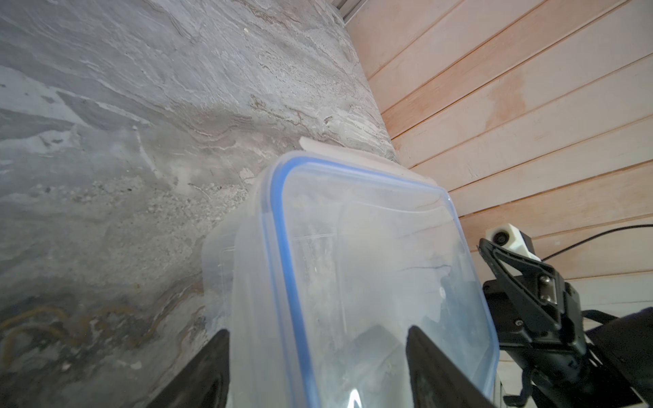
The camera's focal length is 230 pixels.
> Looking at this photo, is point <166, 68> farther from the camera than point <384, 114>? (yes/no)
no
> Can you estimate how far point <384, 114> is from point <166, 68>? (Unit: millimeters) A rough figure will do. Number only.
405
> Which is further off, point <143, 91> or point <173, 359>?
point <143, 91>
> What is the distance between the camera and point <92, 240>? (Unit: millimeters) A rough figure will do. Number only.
103
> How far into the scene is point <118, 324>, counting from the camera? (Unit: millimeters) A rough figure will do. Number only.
101
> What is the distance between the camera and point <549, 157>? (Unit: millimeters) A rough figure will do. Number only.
348
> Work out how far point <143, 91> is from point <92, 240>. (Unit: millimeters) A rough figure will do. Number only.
86
